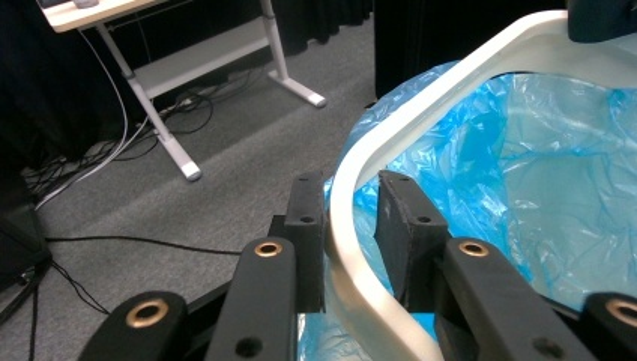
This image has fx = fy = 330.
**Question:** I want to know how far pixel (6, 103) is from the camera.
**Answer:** about 140.9 cm

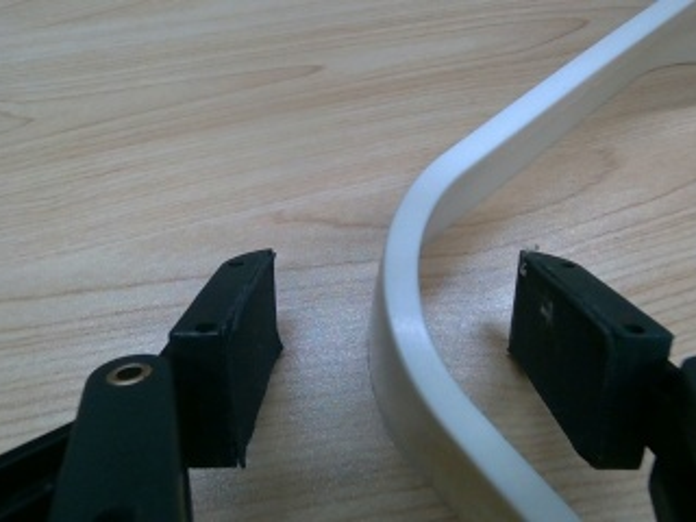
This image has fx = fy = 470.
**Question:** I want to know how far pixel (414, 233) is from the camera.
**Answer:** about 8.1 cm

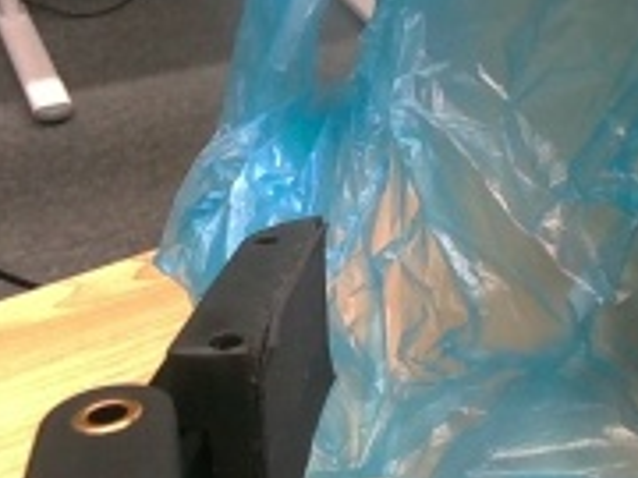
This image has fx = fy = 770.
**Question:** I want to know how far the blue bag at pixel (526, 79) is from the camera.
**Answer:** about 9.9 cm

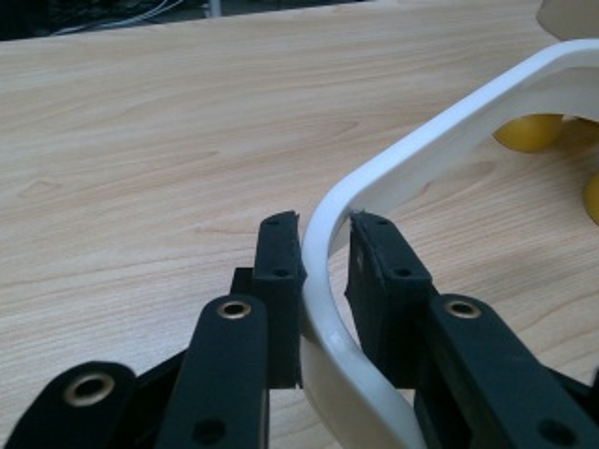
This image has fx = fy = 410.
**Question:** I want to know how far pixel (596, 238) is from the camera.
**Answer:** about 23.1 cm

